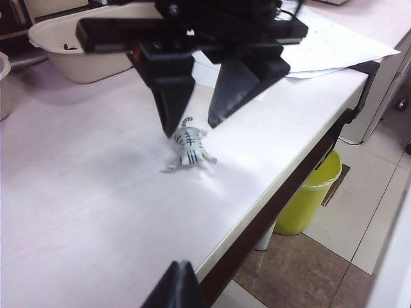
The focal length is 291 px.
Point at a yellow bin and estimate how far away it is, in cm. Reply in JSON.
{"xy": [314, 193], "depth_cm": 85.8}
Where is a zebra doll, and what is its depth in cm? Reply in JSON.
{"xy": [189, 146], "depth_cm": 25.7}
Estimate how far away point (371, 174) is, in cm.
127.0
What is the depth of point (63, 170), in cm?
25.2
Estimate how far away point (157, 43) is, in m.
0.160
